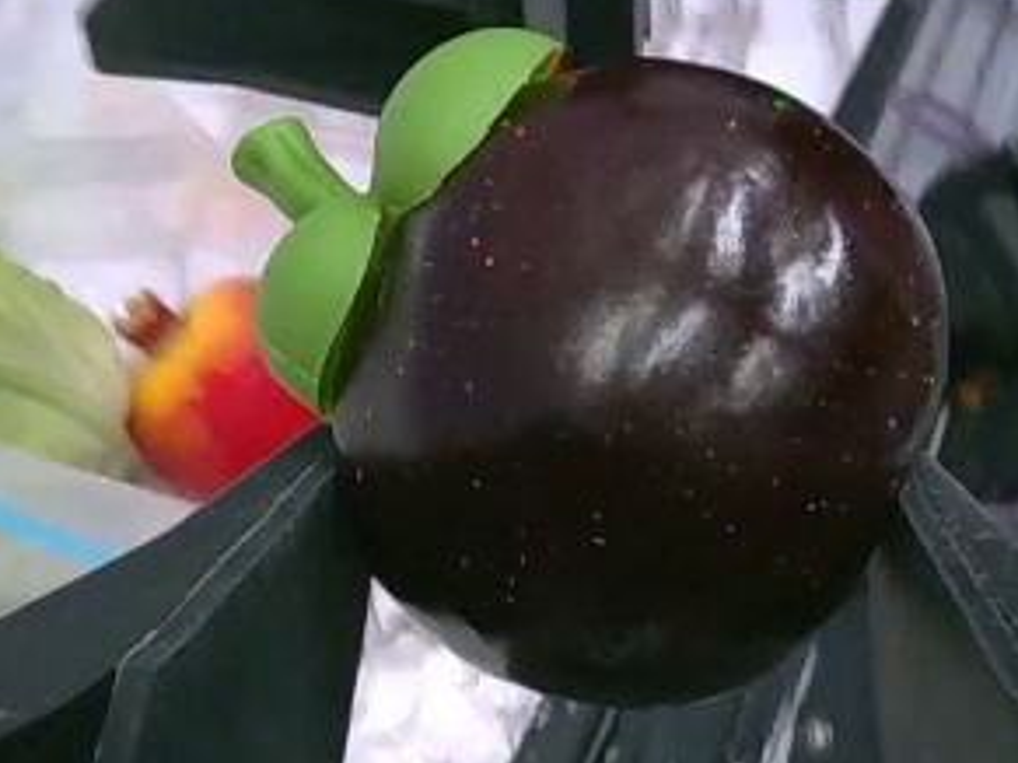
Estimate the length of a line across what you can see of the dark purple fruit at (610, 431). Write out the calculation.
True size ≈ 6.0 cm
Edge pixels: (491, 670), (777, 97)
Size in the image = √((777 - 491)² + (670 - 97)²) = 640 px
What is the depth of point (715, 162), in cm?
12.0
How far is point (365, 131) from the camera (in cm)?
55.2
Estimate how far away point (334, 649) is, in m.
0.130
